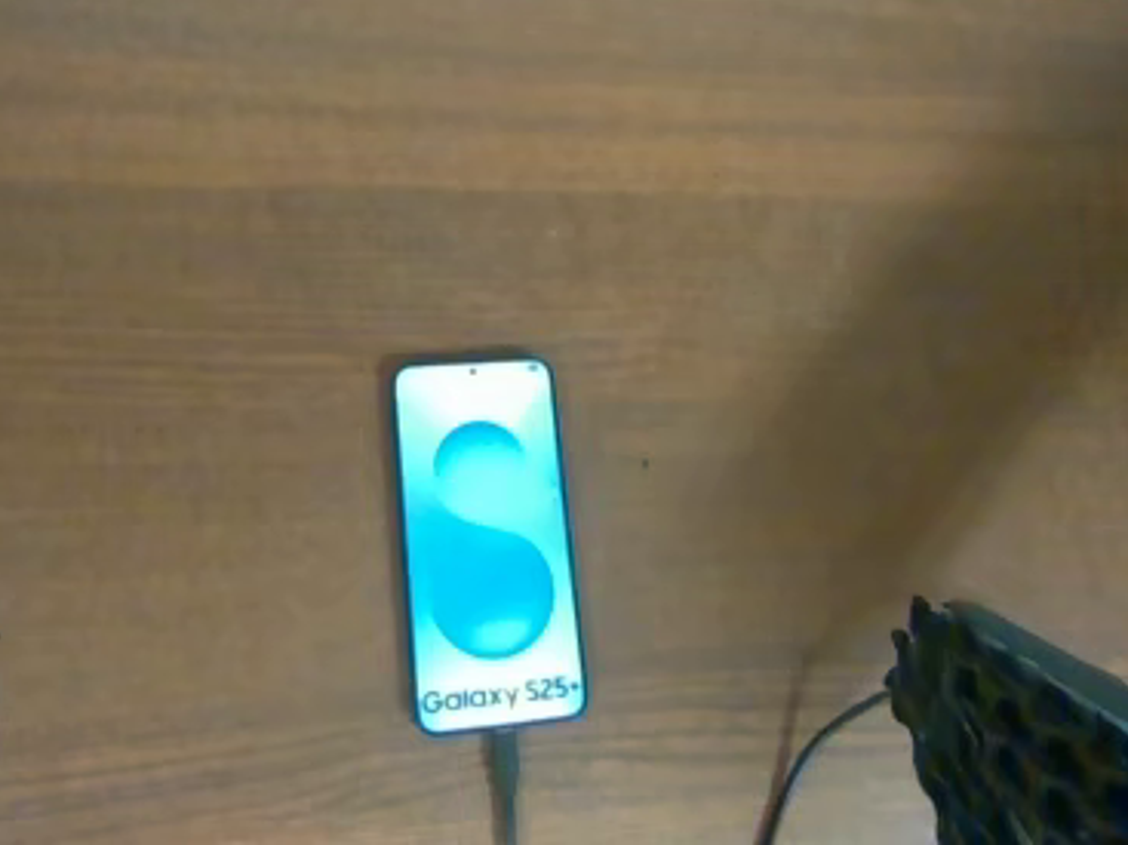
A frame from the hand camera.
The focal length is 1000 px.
Give me the range from the camera to the phone. I need it in cm. Answer in JSON.
=> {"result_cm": 44.3}
What is the true length of the phone, not its size in pixels? I need it in cm. Answer in JSON.
=> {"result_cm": 15.8}
will need to grip the phone, how wide is it
I need it in cm. Answer in JSON.
=> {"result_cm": 7.5}
